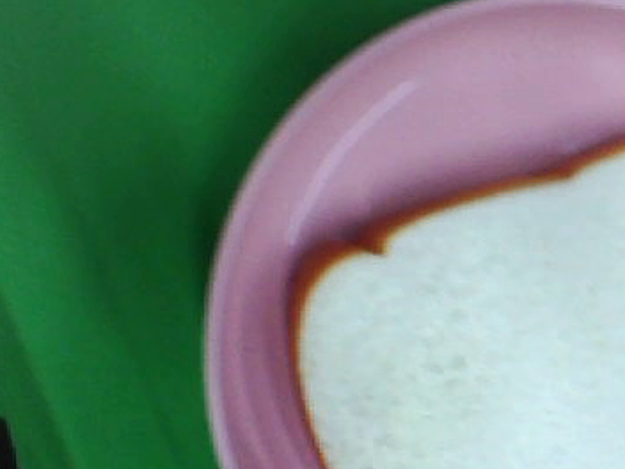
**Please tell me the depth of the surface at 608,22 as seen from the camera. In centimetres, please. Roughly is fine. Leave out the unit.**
25

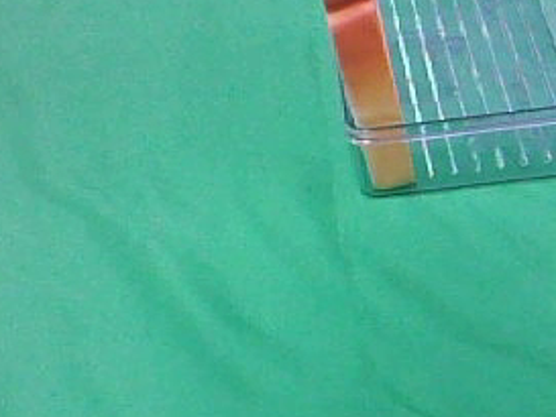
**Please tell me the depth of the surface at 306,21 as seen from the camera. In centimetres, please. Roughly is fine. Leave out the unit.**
54

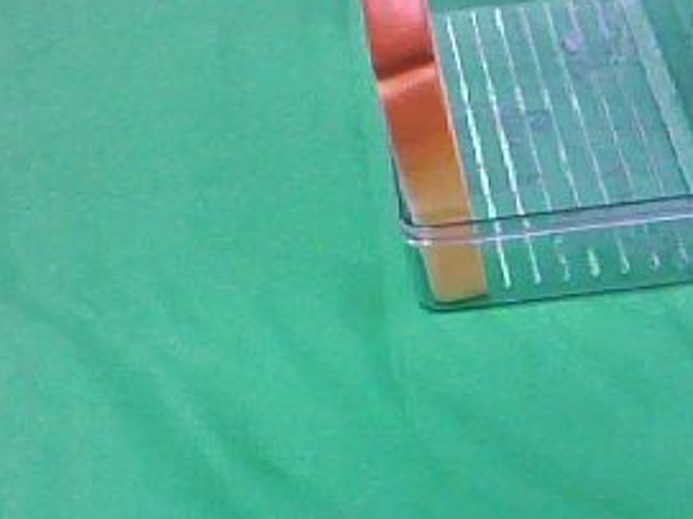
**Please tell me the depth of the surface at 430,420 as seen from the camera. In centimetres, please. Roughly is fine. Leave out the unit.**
43

